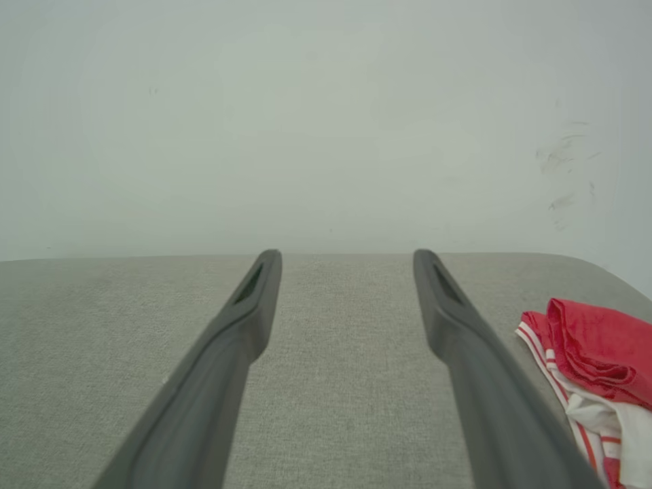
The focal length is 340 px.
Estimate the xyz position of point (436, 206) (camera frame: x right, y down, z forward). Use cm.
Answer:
(21.3, -7.5, 63.2)

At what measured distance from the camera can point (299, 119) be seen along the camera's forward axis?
23.80 inches

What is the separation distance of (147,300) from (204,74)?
42.0cm

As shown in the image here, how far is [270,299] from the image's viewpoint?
93 millimetres

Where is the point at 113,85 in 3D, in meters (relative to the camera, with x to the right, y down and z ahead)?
(-0.403, -0.300, 0.630)

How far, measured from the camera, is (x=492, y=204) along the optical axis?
0.62 m

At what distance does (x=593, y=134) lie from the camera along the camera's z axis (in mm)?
546

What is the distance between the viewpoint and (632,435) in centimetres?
18.3

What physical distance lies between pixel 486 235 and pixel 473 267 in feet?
0.78

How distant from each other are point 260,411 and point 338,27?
569 millimetres

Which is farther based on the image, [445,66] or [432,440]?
[445,66]

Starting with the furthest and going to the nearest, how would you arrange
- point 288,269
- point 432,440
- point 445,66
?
point 445,66
point 288,269
point 432,440

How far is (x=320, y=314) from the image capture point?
0.36 meters

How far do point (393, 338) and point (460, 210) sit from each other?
15.83 inches

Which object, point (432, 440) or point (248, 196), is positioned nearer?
point (432, 440)

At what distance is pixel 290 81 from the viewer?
58.3 cm

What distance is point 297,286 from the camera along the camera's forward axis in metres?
0.41

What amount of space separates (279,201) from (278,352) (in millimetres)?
410

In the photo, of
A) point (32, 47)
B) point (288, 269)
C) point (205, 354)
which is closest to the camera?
point (205, 354)

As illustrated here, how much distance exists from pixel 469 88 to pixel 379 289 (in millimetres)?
397

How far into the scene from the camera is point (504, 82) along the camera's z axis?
53.5 centimetres

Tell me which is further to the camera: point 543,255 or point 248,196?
point 248,196

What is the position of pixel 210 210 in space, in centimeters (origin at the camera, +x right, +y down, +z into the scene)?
(-24.0, -7.0, 69.6)
